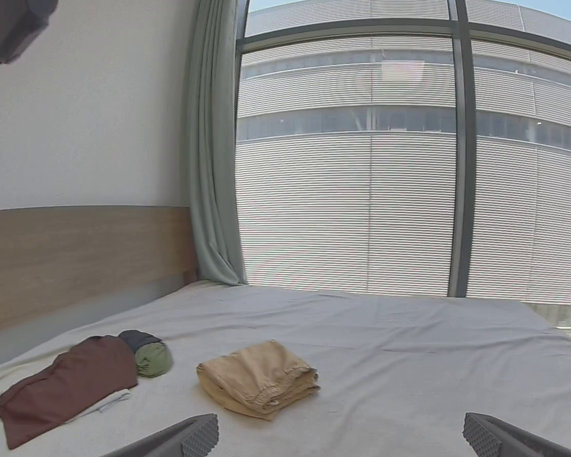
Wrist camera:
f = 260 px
Pixel [562, 415] appears at a camera distance of 0.3 m.
Measured in 3D, the distance from pixel [446, 282] to pixel [261, 197] is 1.2 m.
Looking through the camera, pixel [261, 197] is about 1.7 m away.
Looking at pixel [527, 424] and pixel [446, 282], what sits nearer the lens is pixel [527, 424].
The distance from the camera to pixel [251, 229] comes out to 1.7 m.
From where the picture was taken, pixel [186, 77] is about 1.7 m away.
From the lens, pixel [359, 174] is about 1.5 m away.
Pixel [562, 415] and pixel [527, 424] sit about 0.1 m from each other.
